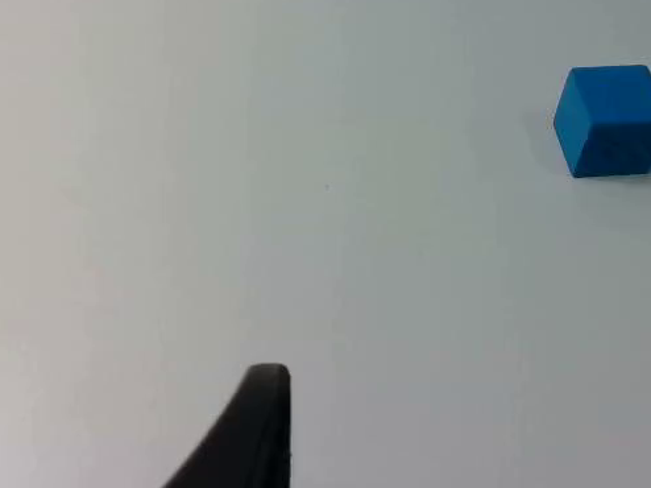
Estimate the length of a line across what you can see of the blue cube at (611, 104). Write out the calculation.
Actual span ≈ 6.9 cm
Edge pixels: (609, 66), (615, 174)
Apparent span = √((615 − 609)² + (174 − 66)²) = 108 px
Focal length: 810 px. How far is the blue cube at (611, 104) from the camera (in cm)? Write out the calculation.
Depth = focal length × actual span ÷ apparent span = 810 × 6.9 ÷ 108 = 51.8 cm
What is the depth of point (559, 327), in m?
0.454
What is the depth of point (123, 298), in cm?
47.2
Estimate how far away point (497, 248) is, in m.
0.490
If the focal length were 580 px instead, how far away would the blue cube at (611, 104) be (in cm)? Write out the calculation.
Depth = focal length × actual span ÷ apparent span = 580 × 6.9 ÷ 108 = 37.1 cm
